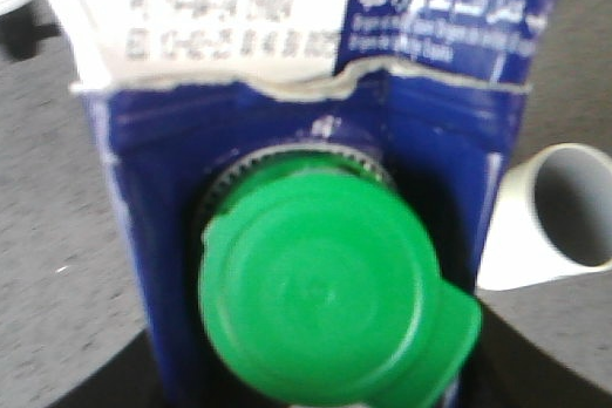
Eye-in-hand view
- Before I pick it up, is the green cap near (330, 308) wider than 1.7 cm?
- Yes.
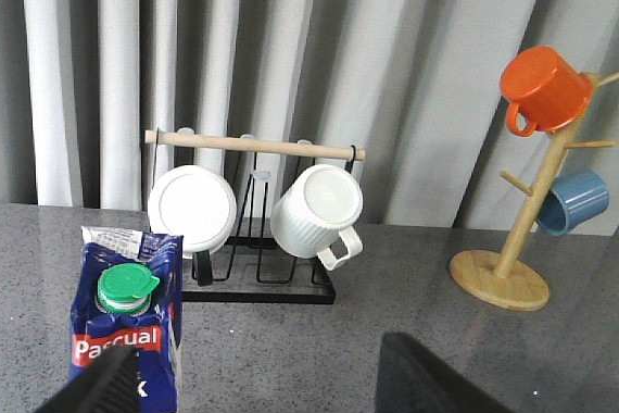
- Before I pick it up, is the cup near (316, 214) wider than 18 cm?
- No.
